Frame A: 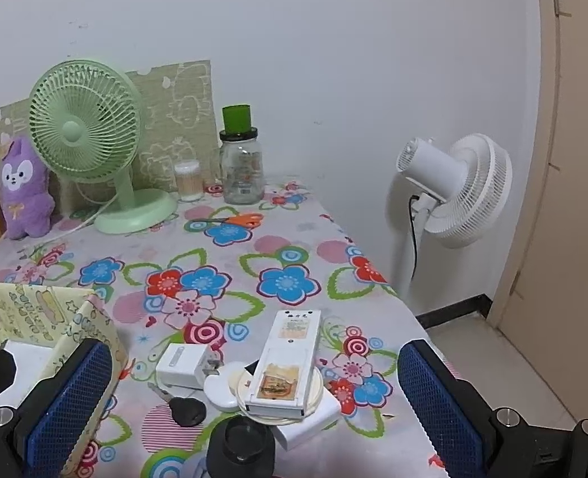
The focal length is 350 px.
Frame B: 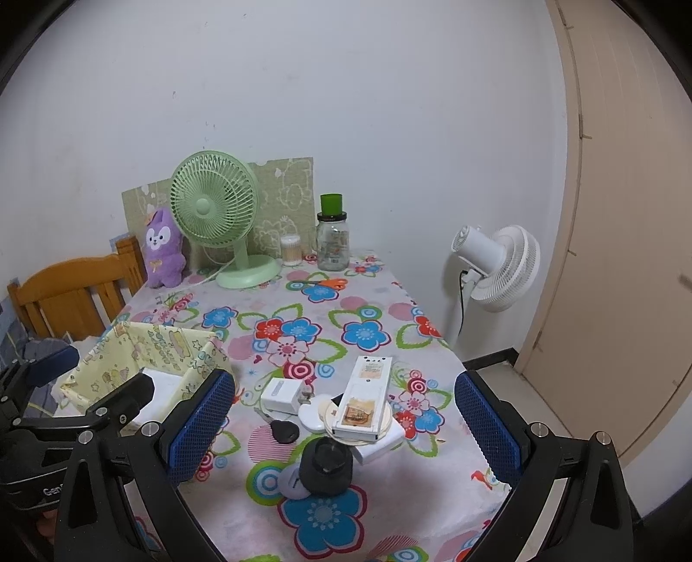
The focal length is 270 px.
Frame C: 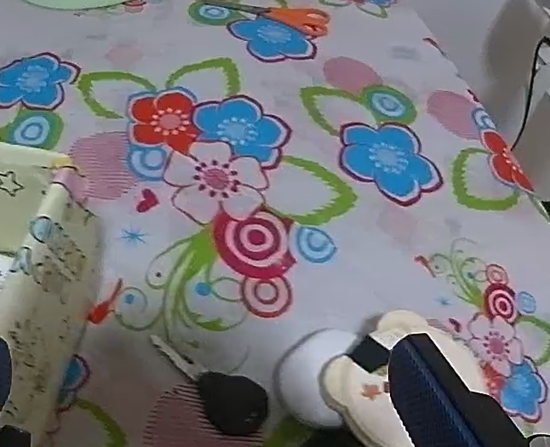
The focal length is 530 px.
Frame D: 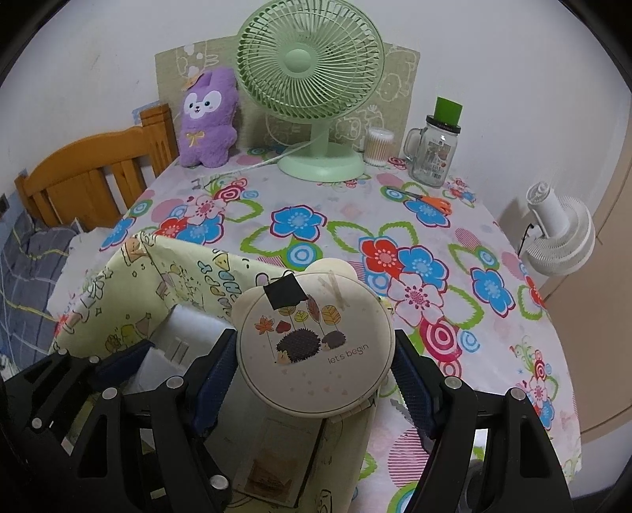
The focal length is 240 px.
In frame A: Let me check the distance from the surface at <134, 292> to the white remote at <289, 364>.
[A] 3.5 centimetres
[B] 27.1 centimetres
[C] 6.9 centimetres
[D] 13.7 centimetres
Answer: B
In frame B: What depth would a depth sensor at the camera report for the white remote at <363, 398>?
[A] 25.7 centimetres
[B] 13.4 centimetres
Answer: A
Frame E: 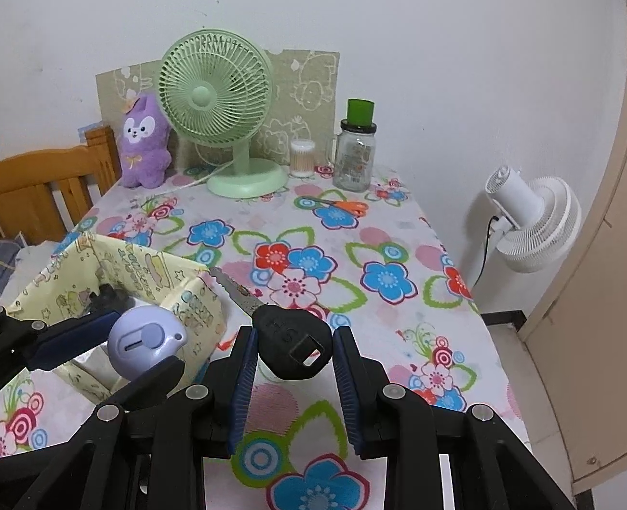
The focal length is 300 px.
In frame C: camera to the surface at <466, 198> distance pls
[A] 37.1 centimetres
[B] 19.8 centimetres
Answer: A
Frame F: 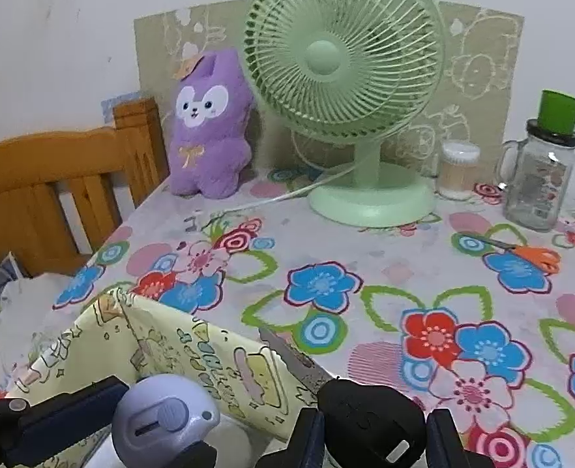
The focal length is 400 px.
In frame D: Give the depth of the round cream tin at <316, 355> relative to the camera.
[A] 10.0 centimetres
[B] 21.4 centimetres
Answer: A
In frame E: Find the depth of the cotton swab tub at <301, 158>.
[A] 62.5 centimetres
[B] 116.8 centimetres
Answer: A
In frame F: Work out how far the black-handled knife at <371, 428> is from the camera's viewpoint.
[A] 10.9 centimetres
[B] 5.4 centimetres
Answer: A
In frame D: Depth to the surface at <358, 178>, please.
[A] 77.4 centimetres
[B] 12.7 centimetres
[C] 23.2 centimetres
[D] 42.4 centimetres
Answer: D
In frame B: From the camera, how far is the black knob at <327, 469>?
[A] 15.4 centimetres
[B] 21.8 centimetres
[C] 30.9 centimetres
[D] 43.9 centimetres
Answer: B
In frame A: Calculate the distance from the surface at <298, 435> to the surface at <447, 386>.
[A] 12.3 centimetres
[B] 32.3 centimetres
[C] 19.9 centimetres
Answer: C
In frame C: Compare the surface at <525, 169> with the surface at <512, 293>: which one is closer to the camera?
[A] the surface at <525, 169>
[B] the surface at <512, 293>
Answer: B
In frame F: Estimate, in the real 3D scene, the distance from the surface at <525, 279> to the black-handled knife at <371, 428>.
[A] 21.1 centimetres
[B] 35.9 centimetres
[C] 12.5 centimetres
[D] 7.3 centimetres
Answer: B
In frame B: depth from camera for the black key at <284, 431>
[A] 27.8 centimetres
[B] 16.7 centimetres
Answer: A
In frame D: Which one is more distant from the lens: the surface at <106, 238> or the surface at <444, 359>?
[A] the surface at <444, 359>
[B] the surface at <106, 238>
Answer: B
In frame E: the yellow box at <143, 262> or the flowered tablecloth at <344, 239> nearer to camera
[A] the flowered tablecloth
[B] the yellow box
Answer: B
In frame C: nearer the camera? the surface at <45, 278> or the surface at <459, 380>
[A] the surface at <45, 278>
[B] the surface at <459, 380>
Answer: B
